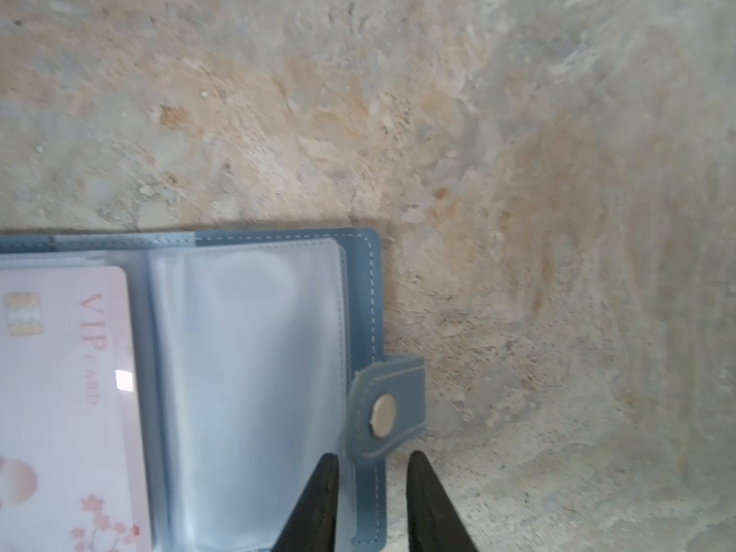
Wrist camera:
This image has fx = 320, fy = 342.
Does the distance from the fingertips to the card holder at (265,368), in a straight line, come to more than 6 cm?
No.
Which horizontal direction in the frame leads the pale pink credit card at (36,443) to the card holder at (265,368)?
right
